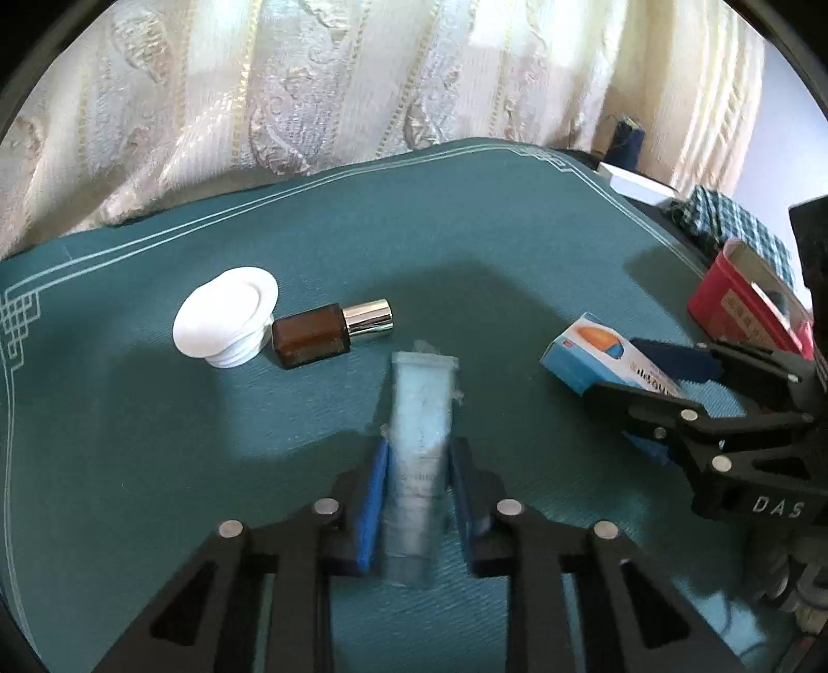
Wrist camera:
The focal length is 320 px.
Q: If someone said the white cap seen at (222, 323) is to the right of the silver cap seen at (369, 319) in this photo, would they be wrong? Answer in JSON.
A: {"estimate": "yes"}
Q: Gust hitting the white cap seen at (222, 323) on its outward-facing side: would it move right or left in the photo? Answer in JSON.
A: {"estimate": "right"}
